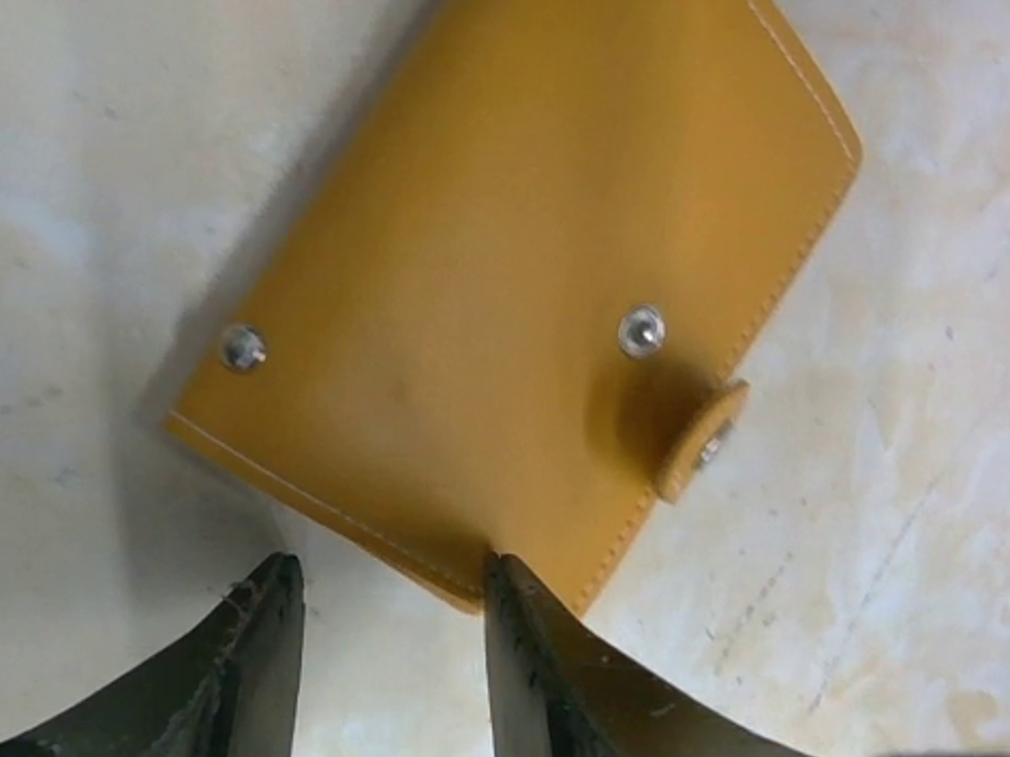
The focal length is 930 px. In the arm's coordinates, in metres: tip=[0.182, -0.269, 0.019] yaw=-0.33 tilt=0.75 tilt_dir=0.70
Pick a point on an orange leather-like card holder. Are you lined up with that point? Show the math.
Orange leather-like card holder: at (465, 392)
Going straight down, the gripper lands at: (384, 573)
Gap right in the picture: about 0.012 m
Gap up in the picture: about 0.029 m
Picture right, in the arm's axes = (cos(yaw), sin(yaw)) = (cos(-0.33), sin(-0.33)) = (0.946, -0.324)
Picture up, in the arm's axes = (-sin(yaw), cos(yaw)) = (0.324, 0.946)
Move = gap right * picture right + gap up * picture up = 0.012 * (0.946, -0.324) + 0.029 * (0.324, 0.946) = (0.021, 0.024) m
Goal = tip + move = (0.182, -0.269) + (0.021, 0.024) = (0.203, -0.245) m
Distance to move = sqrt(0.021^2 + 0.024^2) = 0.032 m
Lined up (within 0.02 m)? 0.032 >= 0.02, so no
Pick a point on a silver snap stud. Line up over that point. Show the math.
Silver snap stud: at (643, 328)
Going straight down, the gripper lands at: (384, 573)
Gap right in the picture: about 0.045 m
Gap up in the picture: about 0.039 m
Picture right, in the arm's axes = (cos(yaw), sin(yaw)) = (cos(-0.33), sin(-0.33)) = (0.946, -0.324)
Picture up, in the arm's axes = (-sin(yaw), cos(yaw)) = (0.324, 0.946)
Move = gap right * picture right + gap up * picture up = 0.045 * (0.946, -0.324) + 0.039 * (0.324, 0.946) = (0.055, 0.022) m
Goal = tip + move = (0.182, -0.269) + (0.055, 0.022) = (0.237, -0.247) m
Distance to move = sqrt(0.055^2 + 0.022^2) = 0.059 m
Lined up to begin with (within 0.02 m)? 0.059 >= 0.02, so no
